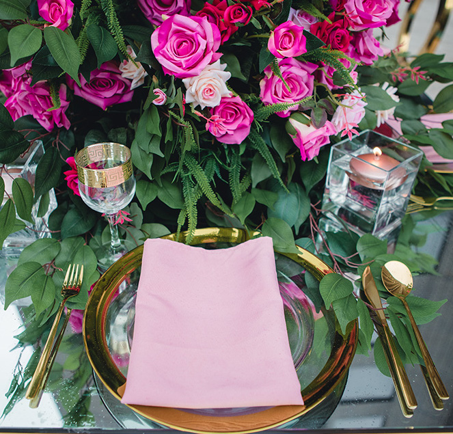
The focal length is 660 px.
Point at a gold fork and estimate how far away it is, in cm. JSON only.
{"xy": [48, 347], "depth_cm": 76.4}
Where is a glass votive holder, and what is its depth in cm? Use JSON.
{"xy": [369, 184], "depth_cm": 94.3}
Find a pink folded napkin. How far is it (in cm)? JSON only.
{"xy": [210, 329], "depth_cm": 77.1}
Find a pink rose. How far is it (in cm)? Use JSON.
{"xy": [186, 45], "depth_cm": 78.8}
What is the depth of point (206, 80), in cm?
80.9
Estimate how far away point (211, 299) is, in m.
0.808
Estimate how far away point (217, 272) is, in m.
0.841
